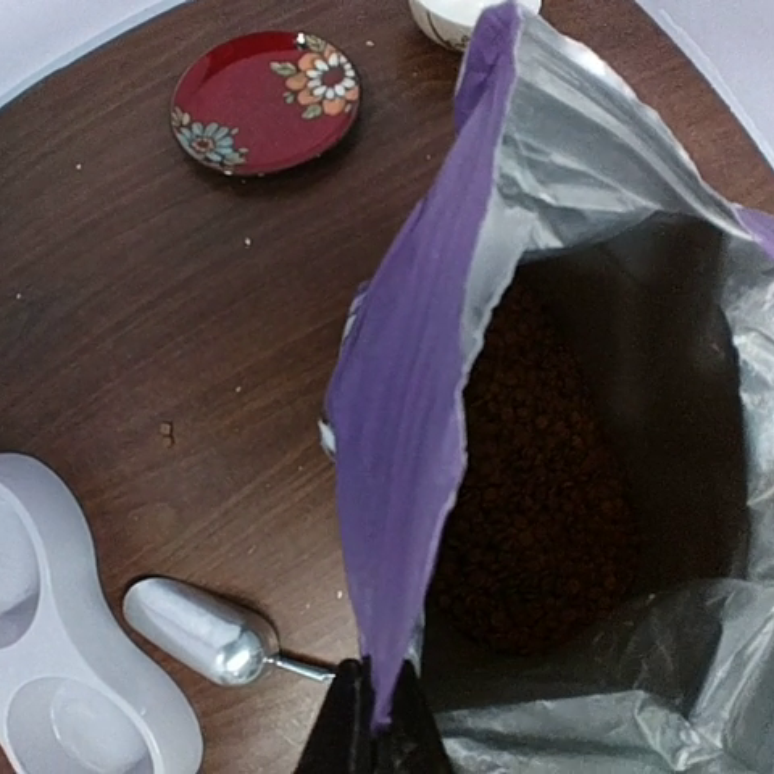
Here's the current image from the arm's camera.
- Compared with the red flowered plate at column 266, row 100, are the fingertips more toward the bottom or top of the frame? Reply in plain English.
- The fingertips are closer to the bottom edge than the red flowered plate at column 266, row 100.
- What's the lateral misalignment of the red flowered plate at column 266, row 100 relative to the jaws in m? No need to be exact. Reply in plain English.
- Taken left-right from the claw, the red flowered plate is located 0.09 m to the left.
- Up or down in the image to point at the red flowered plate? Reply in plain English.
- In the camera picture, the jaws need to travel toward the red flowered plate by going up.
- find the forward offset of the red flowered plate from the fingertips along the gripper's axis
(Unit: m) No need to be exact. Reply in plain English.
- The fingertips would come level with the red flowered plate after a forward move of 0.41 m.
